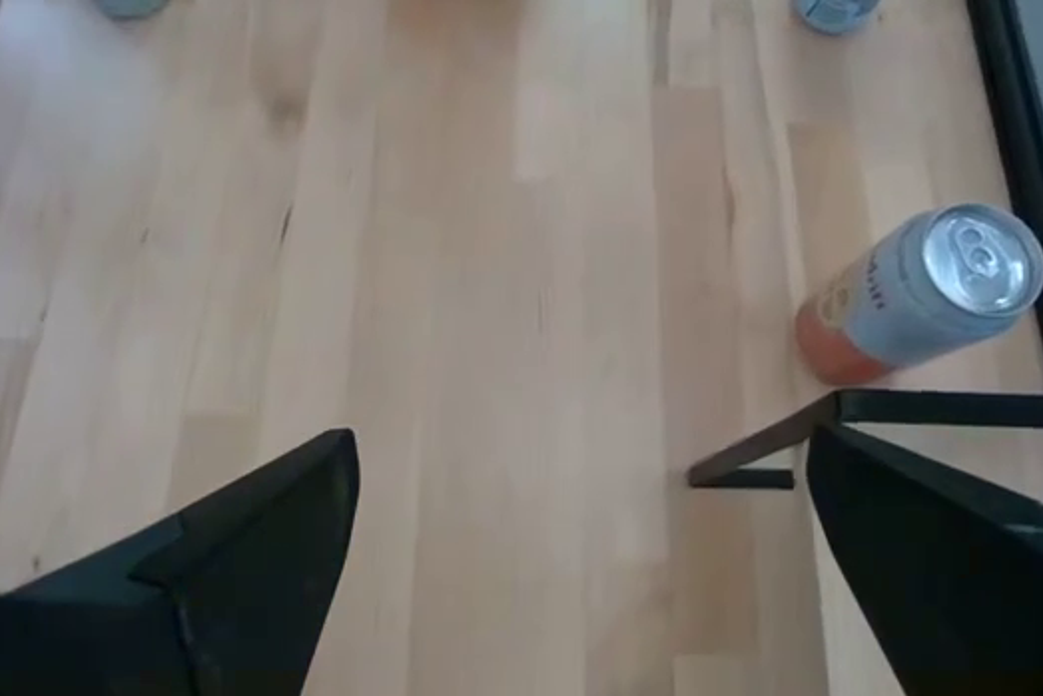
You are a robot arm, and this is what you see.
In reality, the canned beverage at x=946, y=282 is 0.062 meters wide.
